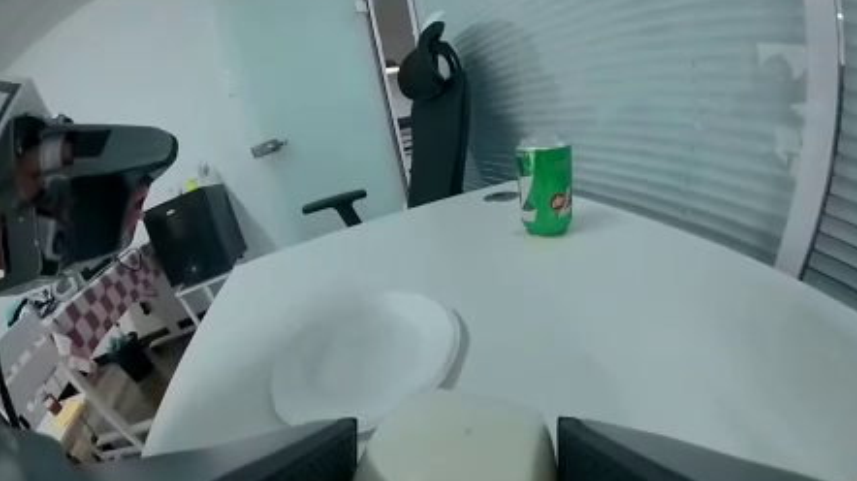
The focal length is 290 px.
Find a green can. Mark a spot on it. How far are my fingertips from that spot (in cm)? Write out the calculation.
Where the fingertips would meet: pixel (442, 416), depth ≈ 10.7 cm
Green can: pixel (545, 160), depth ≈ 30.4 cm
Ahead = object depth - fingertip depth = 30.4 - 10.7 = 19.7 cm
Right of the fingertips ≈ 10.1 cm
Down from the fingertips ≈ -18.5 cm
Total distance = √(ahead² + right² + down²) = √(19.7² + 10.1² + (-18.5)²) = 28.9 cm
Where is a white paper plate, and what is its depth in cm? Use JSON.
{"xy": [369, 352], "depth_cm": 22.7}
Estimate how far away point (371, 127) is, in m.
1.776
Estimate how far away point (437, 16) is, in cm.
74.5
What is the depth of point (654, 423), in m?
0.139
